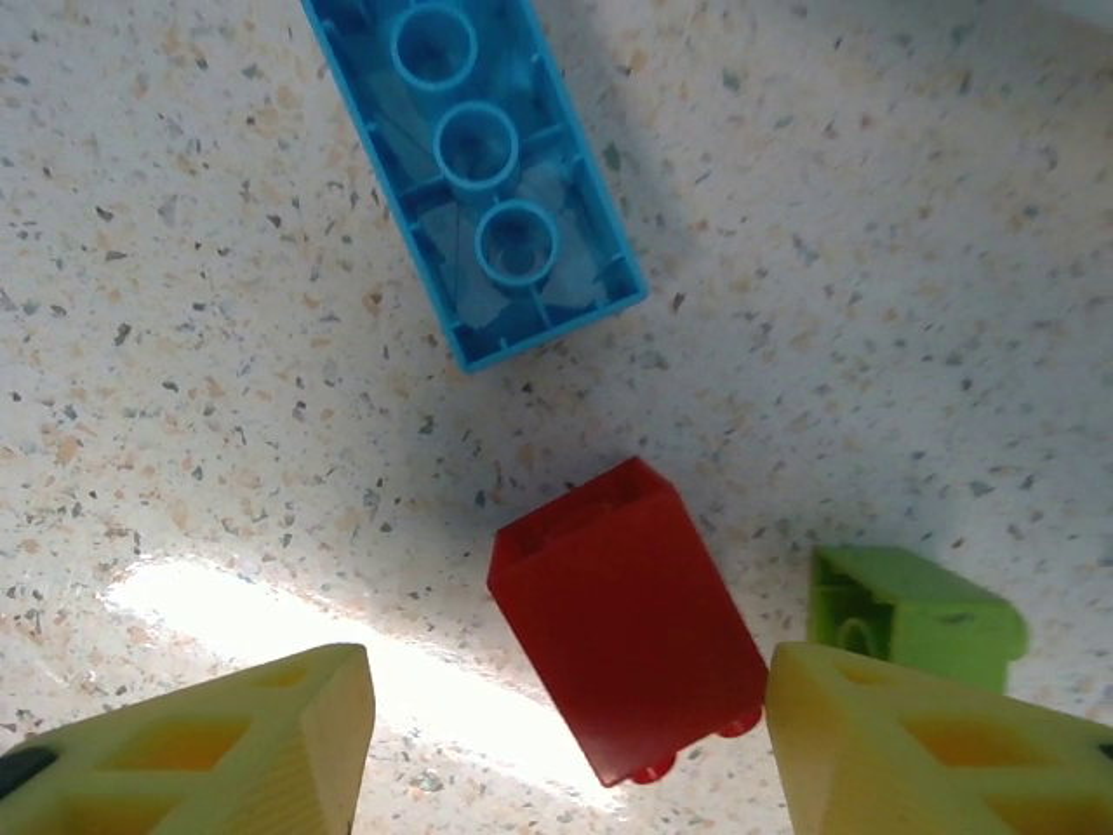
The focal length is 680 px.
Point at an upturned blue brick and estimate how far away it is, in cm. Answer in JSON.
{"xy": [496, 192], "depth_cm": 10.7}
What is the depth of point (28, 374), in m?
0.125
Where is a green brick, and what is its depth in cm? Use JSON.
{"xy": [913, 618], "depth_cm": 10.4}
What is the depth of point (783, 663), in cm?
8.8
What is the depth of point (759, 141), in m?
0.127
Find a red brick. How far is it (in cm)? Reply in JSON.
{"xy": [625, 635], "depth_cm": 10.1}
